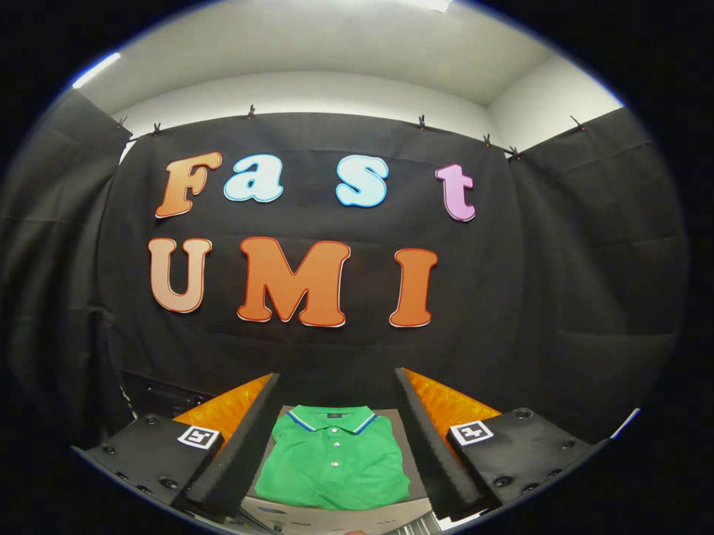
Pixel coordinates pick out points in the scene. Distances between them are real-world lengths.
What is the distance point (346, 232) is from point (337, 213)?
0.088 meters

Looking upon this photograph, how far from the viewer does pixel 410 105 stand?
150.5 cm

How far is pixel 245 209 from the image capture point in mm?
829

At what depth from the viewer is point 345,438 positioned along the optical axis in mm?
342

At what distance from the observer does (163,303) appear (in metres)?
0.733

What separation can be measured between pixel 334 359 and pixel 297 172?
82.6cm

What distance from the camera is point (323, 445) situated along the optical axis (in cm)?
31.0

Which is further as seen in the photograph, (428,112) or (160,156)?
(428,112)

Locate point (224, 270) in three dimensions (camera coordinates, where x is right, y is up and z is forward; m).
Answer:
(-0.472, -0.010, 0.786)

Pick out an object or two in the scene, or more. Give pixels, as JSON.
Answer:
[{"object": "green polo shirt", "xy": [335, 460]}, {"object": "white ceiling", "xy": [316, 44]}]

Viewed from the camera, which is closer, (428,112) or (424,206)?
(424,206)

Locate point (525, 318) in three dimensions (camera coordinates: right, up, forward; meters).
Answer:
(0.759, -0.247, 0.878)

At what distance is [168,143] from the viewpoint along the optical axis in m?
0.813

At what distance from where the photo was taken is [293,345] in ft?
2.603

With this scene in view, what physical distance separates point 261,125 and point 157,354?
127.1cm

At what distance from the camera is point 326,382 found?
31.36 inches

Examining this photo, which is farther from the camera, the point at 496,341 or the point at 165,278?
the point at 496,341

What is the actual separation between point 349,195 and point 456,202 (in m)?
0.443
